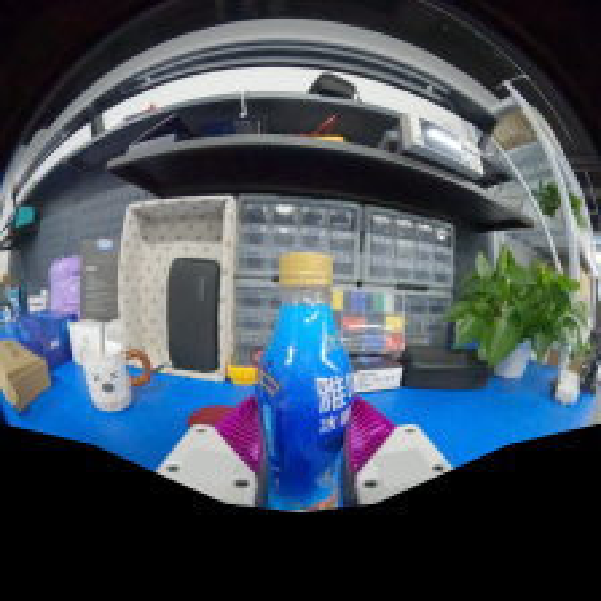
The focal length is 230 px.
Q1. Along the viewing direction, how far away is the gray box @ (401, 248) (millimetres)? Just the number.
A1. 502

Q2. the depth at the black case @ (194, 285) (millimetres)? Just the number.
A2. 390

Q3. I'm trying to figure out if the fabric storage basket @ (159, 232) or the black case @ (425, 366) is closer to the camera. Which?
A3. black case

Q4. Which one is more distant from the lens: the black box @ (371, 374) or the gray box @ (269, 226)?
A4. gray box

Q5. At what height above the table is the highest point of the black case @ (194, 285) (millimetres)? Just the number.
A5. 217

